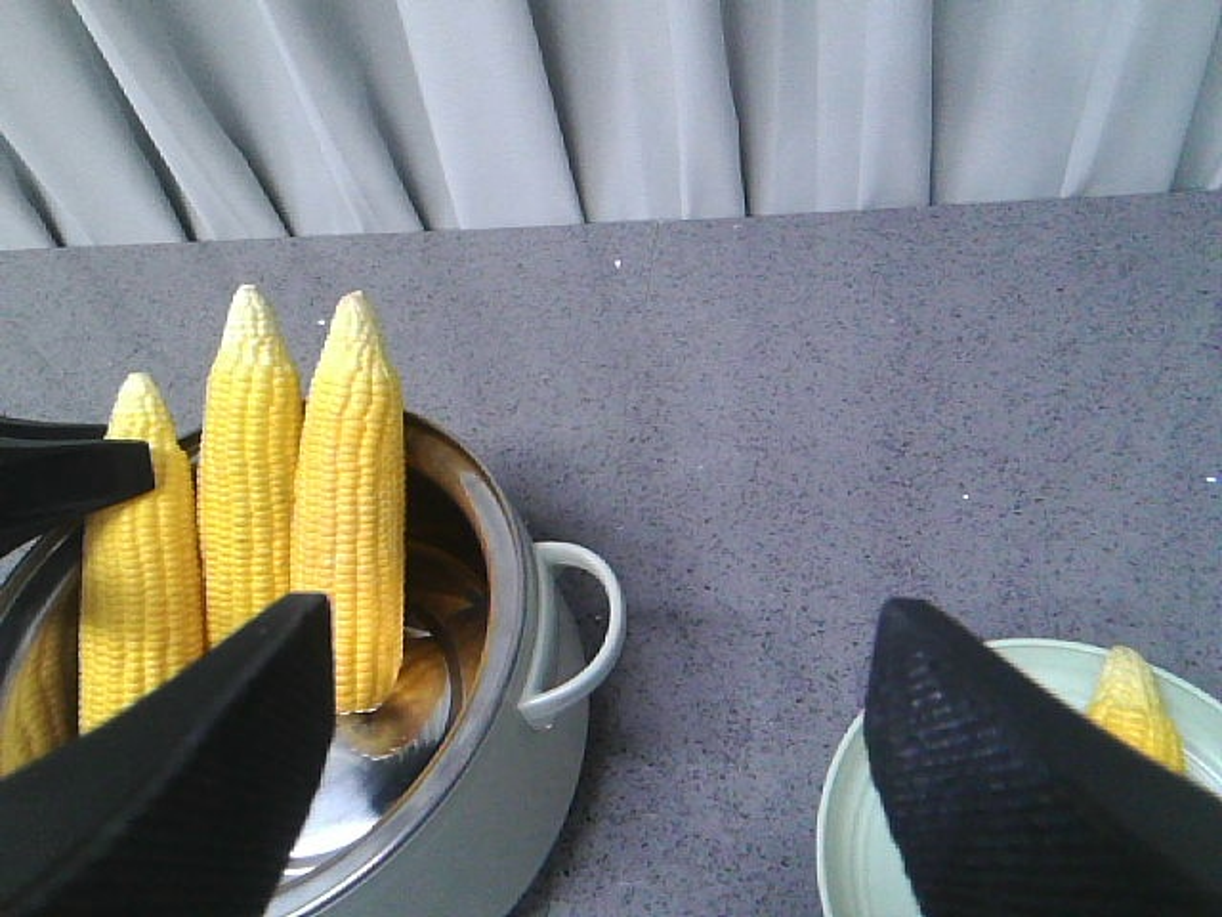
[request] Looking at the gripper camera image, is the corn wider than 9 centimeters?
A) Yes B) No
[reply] B)
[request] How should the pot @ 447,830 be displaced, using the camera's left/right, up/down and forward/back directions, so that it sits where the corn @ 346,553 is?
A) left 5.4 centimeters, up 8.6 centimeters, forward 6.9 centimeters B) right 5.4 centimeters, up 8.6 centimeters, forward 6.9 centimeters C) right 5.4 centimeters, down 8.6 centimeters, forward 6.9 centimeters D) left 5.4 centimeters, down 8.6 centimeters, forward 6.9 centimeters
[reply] A)
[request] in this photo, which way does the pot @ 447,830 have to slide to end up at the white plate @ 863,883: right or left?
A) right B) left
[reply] A)
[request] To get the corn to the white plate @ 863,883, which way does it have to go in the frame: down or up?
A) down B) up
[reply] A)
